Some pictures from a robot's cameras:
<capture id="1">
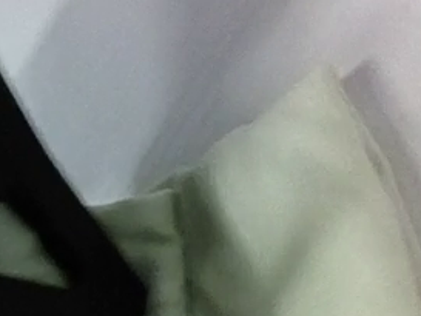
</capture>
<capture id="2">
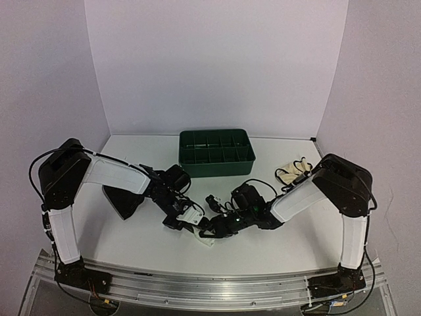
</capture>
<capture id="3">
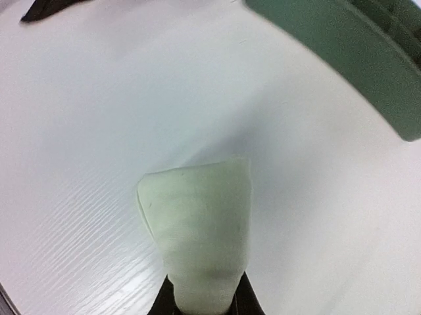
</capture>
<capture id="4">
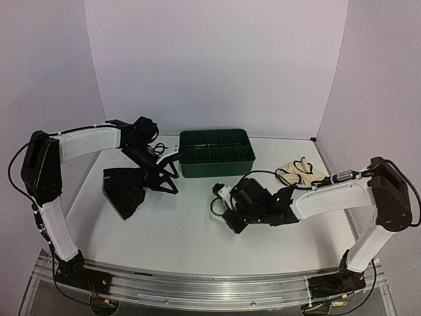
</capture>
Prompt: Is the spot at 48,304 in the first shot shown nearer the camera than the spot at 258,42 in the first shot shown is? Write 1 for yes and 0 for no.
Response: 1

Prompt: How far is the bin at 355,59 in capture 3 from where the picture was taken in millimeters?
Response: 185

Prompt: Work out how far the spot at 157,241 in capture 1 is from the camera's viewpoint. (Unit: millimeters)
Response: 100

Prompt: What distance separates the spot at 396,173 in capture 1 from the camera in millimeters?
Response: 87

